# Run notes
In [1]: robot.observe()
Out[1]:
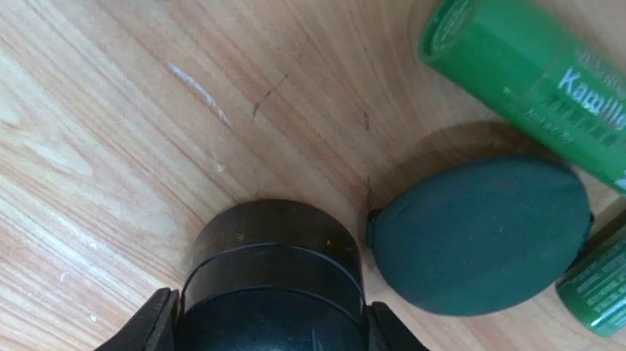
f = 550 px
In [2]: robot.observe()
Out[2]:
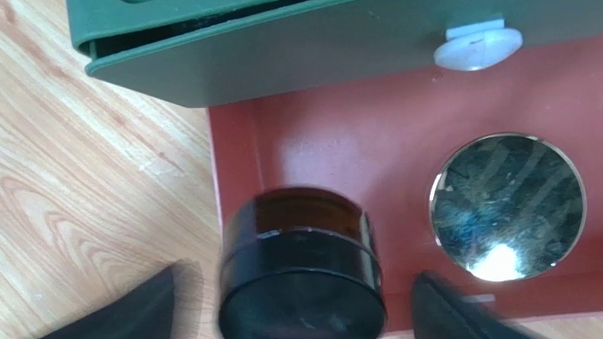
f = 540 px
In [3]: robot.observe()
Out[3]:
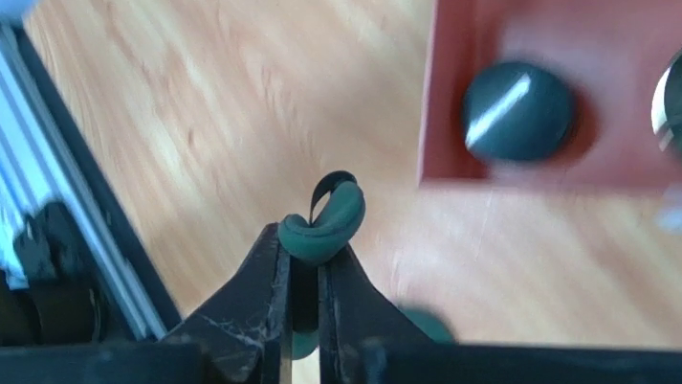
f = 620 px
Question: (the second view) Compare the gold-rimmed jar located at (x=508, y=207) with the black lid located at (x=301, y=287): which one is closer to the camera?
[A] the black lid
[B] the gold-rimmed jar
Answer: A

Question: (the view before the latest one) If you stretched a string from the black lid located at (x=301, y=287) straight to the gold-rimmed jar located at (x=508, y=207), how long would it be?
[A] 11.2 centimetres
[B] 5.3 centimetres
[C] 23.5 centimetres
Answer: A

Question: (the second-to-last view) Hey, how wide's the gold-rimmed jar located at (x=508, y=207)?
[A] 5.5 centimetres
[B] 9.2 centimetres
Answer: A

